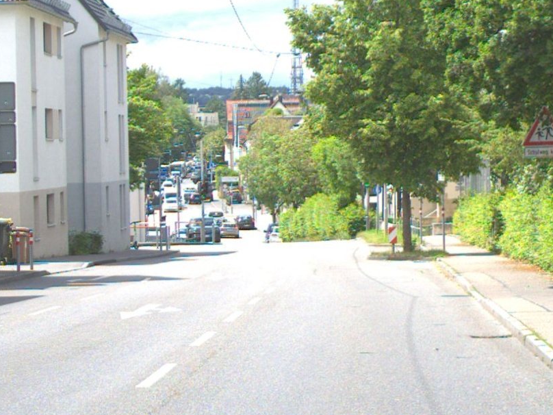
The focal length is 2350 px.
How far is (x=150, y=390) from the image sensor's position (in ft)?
66.6

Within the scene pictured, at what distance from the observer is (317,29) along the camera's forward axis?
72.6 metres

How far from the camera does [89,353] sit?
2545 cm

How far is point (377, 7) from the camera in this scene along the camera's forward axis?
235ft

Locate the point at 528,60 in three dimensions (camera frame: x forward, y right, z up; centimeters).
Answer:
(4058, 433, 251)

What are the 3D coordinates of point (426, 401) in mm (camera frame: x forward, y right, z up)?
(19184, 1219, -1574)

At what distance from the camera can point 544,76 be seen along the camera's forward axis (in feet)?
133

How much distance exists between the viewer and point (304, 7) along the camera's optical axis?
72.8 meters

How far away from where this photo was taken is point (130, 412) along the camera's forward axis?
18.1 meters

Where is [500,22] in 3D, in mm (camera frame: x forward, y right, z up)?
(40765, 3875, 3169)

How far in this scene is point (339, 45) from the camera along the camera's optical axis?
7247cm

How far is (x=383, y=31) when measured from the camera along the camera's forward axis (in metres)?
72.0
